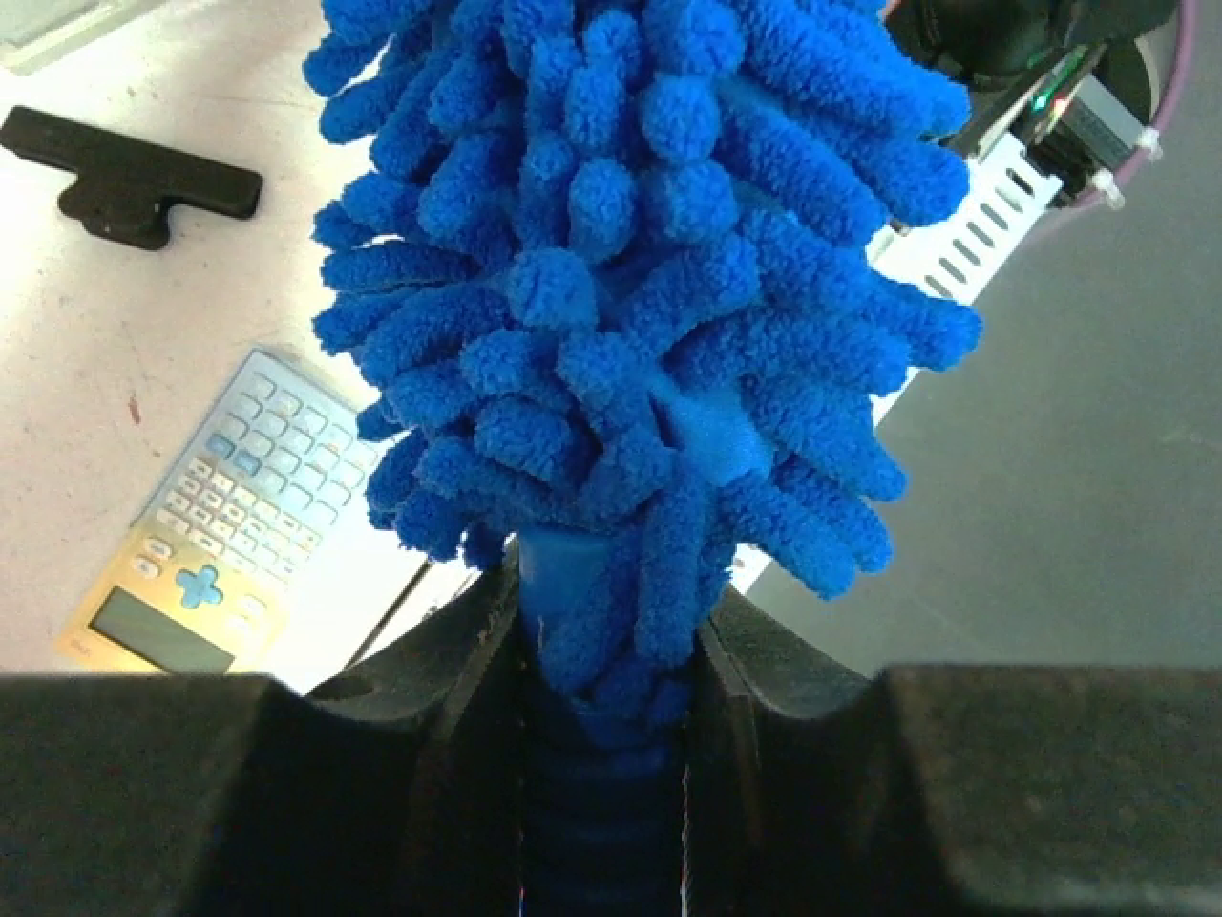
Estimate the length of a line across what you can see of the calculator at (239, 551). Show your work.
True span ≈ 6.9 cm
Endpoints: (153, 494), (288, 584)
Span in the image = √((288 − 153)² + (584 − 494)²) = 162 px
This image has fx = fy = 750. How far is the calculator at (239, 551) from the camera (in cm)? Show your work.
Depth = focal length × true span / span in the image = 750 × 6.9 / 162 = 31.9 cm
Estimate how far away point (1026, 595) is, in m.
0.383
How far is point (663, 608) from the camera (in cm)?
9.5
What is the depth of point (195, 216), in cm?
32.5
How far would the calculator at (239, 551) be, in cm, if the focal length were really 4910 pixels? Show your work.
Depth = focal length × true span / span in the image = 4910 × 6.9 / 162 = 209.1 cm
